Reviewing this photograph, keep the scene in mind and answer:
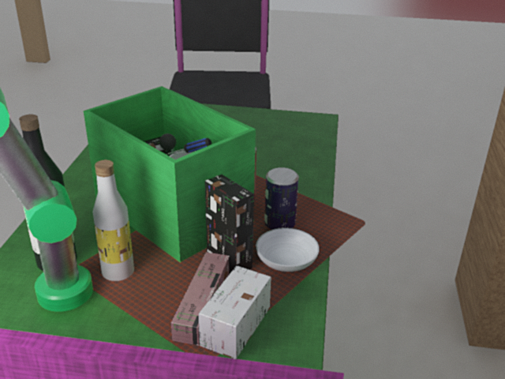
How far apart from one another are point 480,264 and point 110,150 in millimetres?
1271

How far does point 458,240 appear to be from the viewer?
2.417 meters

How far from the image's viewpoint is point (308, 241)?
45.99 inches

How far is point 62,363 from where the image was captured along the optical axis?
1.947ft

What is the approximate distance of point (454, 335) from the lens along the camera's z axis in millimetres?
1964

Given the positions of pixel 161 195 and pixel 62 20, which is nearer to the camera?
pixel 161 195

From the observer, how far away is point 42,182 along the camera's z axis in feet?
2.988

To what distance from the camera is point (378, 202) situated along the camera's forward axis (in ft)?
8.695

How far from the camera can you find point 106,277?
1.095 metres

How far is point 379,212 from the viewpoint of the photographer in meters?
2.580

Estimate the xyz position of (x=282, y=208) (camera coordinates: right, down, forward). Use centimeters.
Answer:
(6.0, 3.8, 119.5)

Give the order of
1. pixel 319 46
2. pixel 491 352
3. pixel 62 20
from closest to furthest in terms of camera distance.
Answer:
pixel 491 352, pixel 319 46, pixel 62 20

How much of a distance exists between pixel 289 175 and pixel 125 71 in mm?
3050

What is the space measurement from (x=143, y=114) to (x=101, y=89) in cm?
254.6

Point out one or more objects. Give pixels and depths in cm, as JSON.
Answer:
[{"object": "ball", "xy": [167, 141], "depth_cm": 123.2}, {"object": "can", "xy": [281, 198], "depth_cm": 118.3}]

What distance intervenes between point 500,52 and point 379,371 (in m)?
3.427

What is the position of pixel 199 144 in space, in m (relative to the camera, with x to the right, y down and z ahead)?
(-0.103, -0.086, 1.138)

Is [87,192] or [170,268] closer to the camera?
[170,268]
